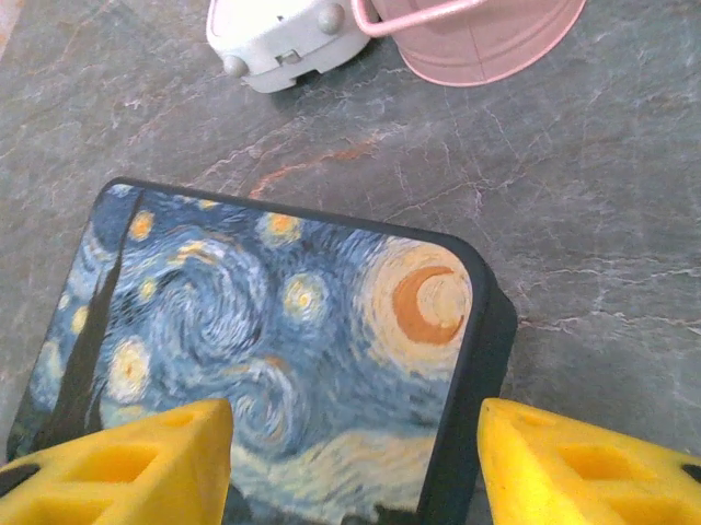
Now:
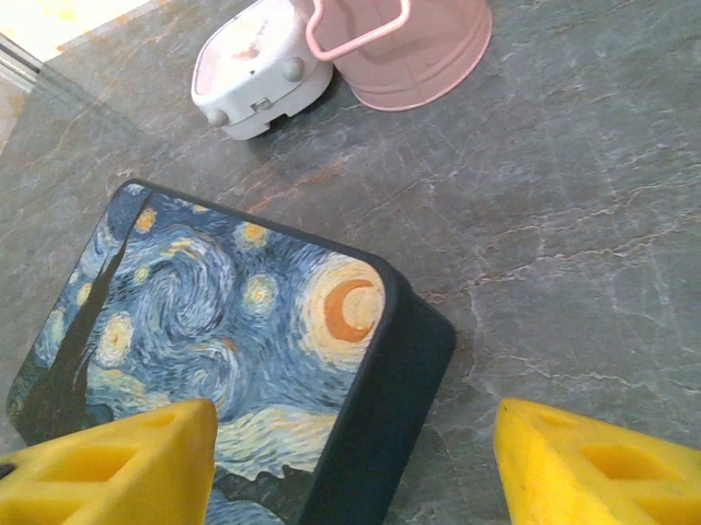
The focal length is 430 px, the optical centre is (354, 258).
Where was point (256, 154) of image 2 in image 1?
[278, 110]
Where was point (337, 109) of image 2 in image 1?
[378, 70]
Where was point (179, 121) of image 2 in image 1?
[194, 51]
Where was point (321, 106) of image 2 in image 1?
[359, 62]
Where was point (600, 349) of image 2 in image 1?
[647, 438]
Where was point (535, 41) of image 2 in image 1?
[643, 19]
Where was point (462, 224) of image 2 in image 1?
[508, 250]
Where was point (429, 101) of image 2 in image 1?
[492, 81]
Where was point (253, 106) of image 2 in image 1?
[278, 58]
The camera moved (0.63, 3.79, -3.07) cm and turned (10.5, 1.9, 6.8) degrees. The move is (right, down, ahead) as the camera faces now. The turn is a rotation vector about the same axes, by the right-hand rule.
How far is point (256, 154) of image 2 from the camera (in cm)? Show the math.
In image 1: (278, 110)
Lens distortion: small
With the camera's turn undone = (278, 110) rotated by (-10.5, -1.9, -6.8) degrees = (255, 203)
Shift in y = 203 - 154 = 49 px
Pixels from centre = 203 - 258 = -55 px
Depth = (focal length × move down - pixels from centre × move ahead) / shift = (430 × 3.79 - (-55) × (-3.07)) / 49 = (1629.7 - 168.85) / 49 = 1460.85 / 49 = 29.8 cm
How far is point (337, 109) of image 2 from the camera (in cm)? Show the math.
In image 1: (378, 70)
Lens distortion: small
With the camera's turn undone = (378, 70) rotated by (-10.5, -1.9, -6.8) degrees = (346, 157)
Shift in y = 157 - 109 = 48 px
Pixels from centre = 157 - 258 = -101 px
Depth = (focal length × move down - pixels from centre × move ahead) / shift = (430 × 3.79 - (-101) × (-3.07)) / 48 = (1629.7 - 310.07) / 48 = 1319.63 / 48 = 27.5 cm
